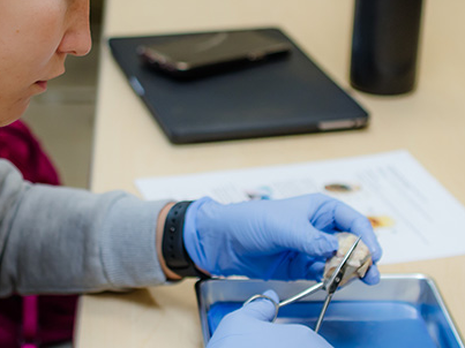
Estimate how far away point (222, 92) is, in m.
1.22
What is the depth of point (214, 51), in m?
1.33
